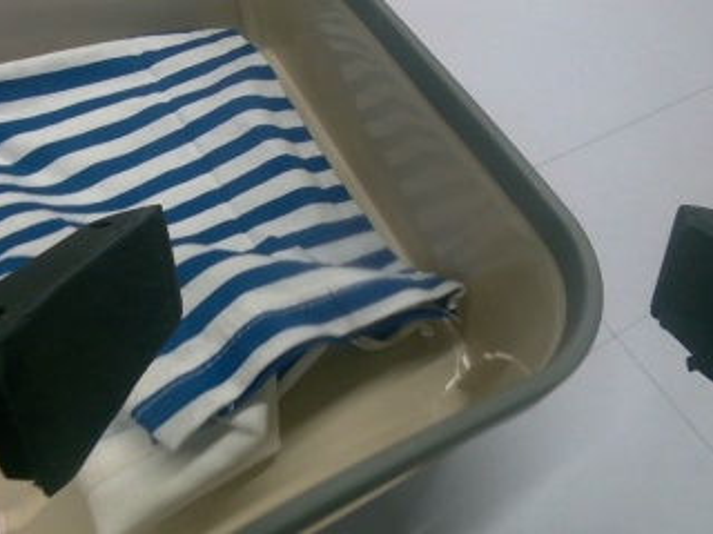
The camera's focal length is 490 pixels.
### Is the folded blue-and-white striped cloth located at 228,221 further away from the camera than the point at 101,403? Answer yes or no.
yes

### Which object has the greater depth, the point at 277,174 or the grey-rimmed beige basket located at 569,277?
the point at 277,174

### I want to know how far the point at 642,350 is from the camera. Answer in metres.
0.201 metres

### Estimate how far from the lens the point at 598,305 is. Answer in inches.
4.4 inches

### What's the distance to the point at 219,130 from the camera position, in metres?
0.219 metres

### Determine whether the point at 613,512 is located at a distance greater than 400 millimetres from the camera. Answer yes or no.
no

